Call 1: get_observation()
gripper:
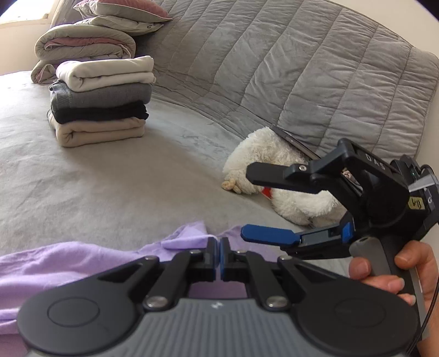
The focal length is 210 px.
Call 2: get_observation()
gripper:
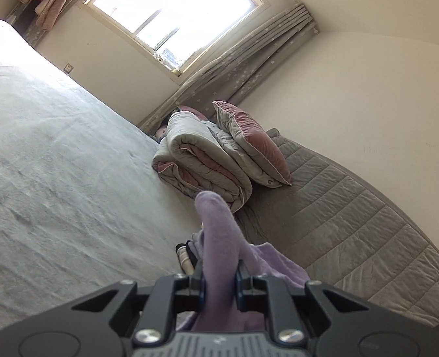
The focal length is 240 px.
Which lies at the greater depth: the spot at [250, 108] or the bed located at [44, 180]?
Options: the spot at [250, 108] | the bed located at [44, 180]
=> the spot at [250, 108]
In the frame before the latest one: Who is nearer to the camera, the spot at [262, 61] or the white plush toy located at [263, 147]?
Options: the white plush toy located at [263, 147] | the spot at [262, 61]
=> the white plush toy located at [263, 147]
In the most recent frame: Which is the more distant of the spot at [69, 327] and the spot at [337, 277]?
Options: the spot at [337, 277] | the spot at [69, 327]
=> the spot at [337, 277]
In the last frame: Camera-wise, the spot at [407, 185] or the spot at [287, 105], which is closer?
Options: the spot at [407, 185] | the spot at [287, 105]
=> the spot at [407, 185]
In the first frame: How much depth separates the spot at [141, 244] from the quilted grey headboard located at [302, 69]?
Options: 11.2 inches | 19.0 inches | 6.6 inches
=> 11.2 inches
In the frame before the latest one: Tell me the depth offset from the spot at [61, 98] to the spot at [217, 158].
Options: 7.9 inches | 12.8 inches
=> 7.9 inches
